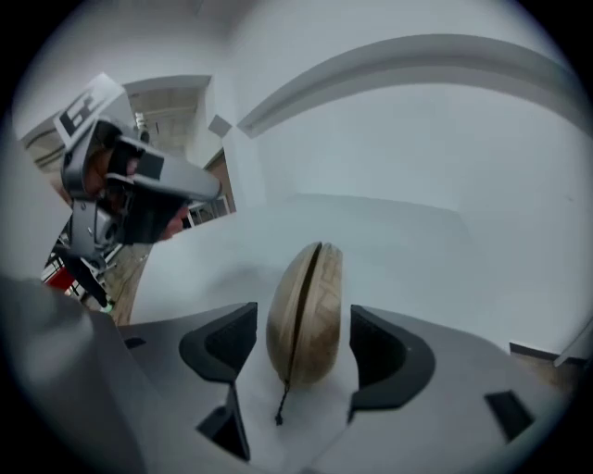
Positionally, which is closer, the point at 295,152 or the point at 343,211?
the point at 343,211

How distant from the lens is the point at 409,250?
29.5 cm

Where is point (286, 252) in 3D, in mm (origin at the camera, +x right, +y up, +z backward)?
(-29, -39, -375)

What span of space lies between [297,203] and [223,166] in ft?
7.359

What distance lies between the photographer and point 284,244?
1.352 ft

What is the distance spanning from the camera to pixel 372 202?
70.3cm

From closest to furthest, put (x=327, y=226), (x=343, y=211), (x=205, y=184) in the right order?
(x=205, y=184) → (x=327, y=226) → (x=343, y=211)

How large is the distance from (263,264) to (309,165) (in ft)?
3.033

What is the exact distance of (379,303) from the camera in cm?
18.9

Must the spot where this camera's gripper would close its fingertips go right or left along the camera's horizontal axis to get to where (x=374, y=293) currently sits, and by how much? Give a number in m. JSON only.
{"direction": "right", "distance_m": 0.136}

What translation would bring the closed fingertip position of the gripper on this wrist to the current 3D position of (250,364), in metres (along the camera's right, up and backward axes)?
(-0.053, -0.110, -0.032)

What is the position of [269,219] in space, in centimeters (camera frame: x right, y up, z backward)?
(-13.4, 8.5, -65.1)

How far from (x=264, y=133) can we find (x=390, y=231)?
56.59 inches

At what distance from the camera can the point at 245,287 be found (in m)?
0.268

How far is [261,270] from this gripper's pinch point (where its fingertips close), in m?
0.221

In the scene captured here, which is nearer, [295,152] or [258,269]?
[258,269]

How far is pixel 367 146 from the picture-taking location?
0.661 m

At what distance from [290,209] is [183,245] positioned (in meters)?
0.548

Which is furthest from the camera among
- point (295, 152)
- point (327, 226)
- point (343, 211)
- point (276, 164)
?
point (276, 164)

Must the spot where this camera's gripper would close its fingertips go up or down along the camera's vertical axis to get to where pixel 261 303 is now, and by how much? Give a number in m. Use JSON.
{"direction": "down", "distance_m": 0.062}

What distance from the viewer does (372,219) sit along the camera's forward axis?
49.1 cm

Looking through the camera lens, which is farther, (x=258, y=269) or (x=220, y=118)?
(x=220, y=118)

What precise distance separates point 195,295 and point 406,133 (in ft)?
3.363

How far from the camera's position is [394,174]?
627 millimetres

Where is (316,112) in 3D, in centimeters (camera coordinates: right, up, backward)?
(12.9, 85.6, -76.2)

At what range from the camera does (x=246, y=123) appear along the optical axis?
1.178 meters

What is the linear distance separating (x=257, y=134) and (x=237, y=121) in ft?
0.835
